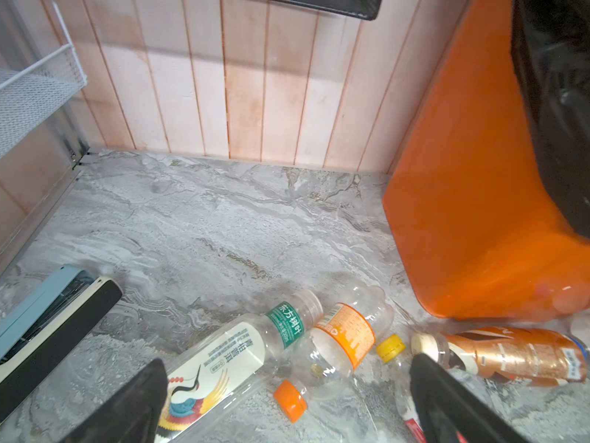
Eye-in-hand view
Measured from the camera, the spot at pixel (429, 158) is 13.3 inches away.
Measured from the camera, the spot at pixel (548, 213) is 7.8 inches away.
Measured from the camera, the spot at pixel (440, 272) is 12.2 inches away.
Measured from the camera, the spot at pixel (295, 205) is 17.1 inches away.
Measured from the camera, the spot at pixel (105, 322) is 10.9 inches away.
Measured from the camera, the spot at pixel (198, 64) is 15.9 inches away.
The camera sees the spot at pixel (379, 30) at a depth of 15.3 inches.
